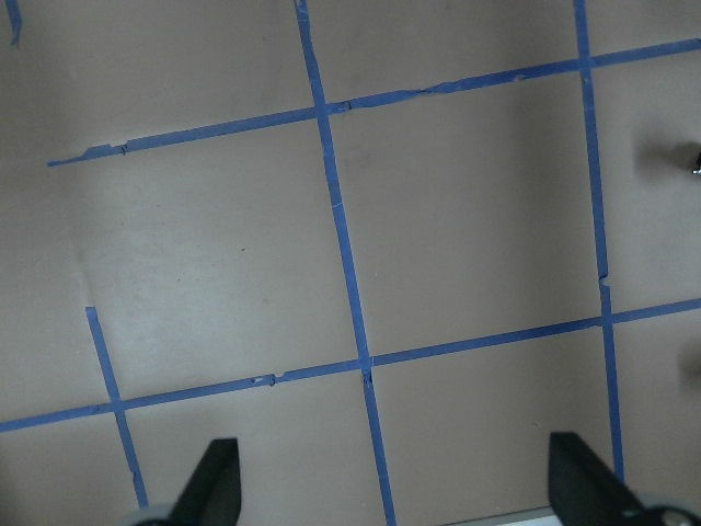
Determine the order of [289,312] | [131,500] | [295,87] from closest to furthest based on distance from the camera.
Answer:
[295,87], [289,312], [131,500]

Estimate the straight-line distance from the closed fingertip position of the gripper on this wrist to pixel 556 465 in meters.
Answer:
0.05

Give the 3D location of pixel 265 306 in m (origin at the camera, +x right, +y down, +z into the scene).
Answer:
(-0.087, 0.044, 0.483)

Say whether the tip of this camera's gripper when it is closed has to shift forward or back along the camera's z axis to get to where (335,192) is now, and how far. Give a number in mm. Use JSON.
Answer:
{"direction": "forward", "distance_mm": 306}

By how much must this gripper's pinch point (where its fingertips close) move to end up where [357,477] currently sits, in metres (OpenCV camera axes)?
(-0.010, 0.163, 0.358)

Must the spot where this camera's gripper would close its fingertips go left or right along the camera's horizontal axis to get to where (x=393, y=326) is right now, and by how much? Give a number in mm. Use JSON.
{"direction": "right", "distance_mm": 25}

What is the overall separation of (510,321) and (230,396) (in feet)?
0.93

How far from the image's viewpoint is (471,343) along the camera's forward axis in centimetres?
49.6

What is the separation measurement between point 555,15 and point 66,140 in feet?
1.47

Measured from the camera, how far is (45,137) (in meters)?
0.45

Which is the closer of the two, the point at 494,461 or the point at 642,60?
the point at 642,60

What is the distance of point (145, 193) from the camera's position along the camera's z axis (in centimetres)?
46.1

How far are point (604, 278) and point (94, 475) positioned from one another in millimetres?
541

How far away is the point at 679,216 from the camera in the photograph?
47.8 cm

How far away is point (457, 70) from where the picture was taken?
0.45 meters

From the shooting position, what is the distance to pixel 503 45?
0.45 meters

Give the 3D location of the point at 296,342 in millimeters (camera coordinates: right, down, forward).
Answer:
(-59, 80, 490)

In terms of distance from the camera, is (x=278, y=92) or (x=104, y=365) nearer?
(x=278, y=92)

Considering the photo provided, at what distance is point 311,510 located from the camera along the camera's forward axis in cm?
52.3

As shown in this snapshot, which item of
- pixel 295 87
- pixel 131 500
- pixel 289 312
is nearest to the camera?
pixel 295 87

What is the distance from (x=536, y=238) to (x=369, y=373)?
0.21 meters

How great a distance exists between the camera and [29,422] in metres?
0.50

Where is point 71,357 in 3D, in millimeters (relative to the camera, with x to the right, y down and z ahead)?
(-275, 95, 487)

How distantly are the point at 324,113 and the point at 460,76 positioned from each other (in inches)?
4.92

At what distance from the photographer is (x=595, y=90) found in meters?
0.46

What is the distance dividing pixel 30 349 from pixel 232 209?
0.24m
